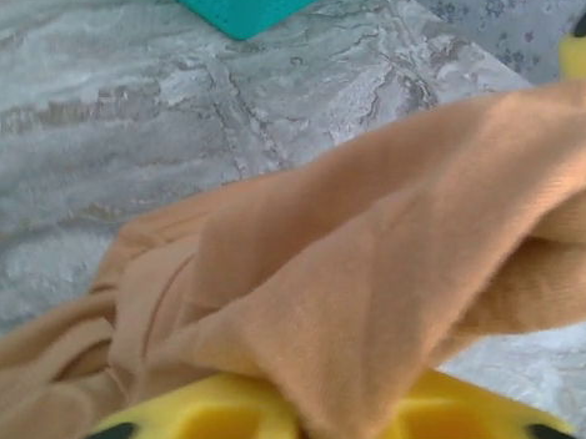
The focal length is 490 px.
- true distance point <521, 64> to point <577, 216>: 66 cm
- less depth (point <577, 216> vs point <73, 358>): point <577, 216>
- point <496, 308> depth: 6 cm
